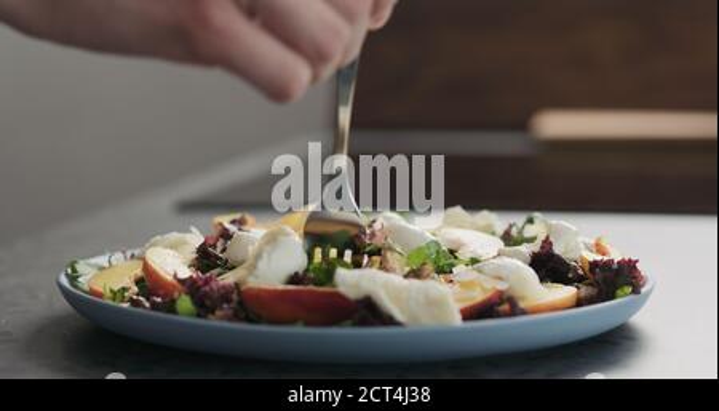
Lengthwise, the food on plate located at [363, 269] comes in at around 26.8 cm.
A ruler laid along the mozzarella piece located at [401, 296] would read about 5.7 cm.
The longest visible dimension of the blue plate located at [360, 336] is 24.2 cm.
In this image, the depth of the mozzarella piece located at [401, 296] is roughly 80.5 cm.
